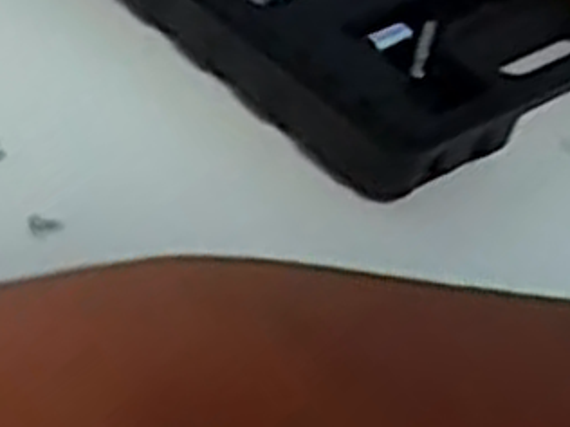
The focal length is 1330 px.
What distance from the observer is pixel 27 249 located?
1.296 feet

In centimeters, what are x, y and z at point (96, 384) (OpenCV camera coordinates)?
(-3.4, 3.1, 24.3)

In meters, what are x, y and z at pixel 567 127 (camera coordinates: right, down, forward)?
(0.178, -0.055, 0.855)

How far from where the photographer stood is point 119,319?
0.825 ft

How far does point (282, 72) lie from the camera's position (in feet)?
1.432

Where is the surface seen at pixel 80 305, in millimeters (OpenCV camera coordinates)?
(-39, 18, 255)

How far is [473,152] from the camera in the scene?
0.442 metres

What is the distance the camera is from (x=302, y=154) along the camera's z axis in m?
0.454

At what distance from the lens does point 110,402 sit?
24.4 centimetres

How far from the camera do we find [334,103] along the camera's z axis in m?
0.432

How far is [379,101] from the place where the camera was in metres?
0.445

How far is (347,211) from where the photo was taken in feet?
1.482

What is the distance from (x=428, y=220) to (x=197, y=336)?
0.216m
